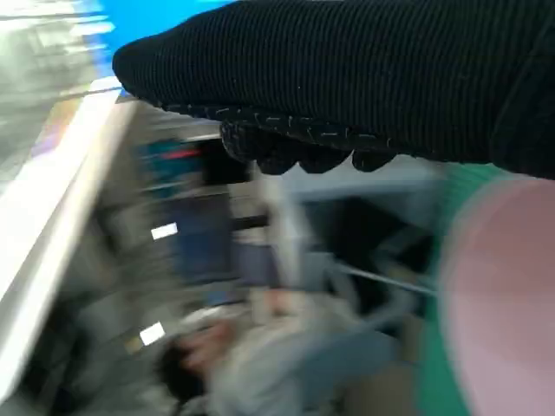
<question>Is distance camera to the point at (536,367) smaller than 10 cm? True or false?</question>
<answer>False</answer>
<question>Quick one: depth of the point at (519,369)?</question>
<answer>20.8 cm</answer>
<question>From where this photo was taken, how far away is the point at (498,249)?</question>
<answer>20.9 cm</answer>
<question>Depth reading at the point at (503,325)?</question>
<answer>21.6 cm</answer>
<question>Quick sanity check: the point at (482,302) more than 9 cm out from the camera? True or false?</question>
<answer>True</answer>
<question>Find the depth of the point at (489,349).</question>
<answer>21.9 cm</answer>
<question>Please give distance of the point at (545,302) from the point at (482,302).</question>
<answer>3.2 cm</answer>
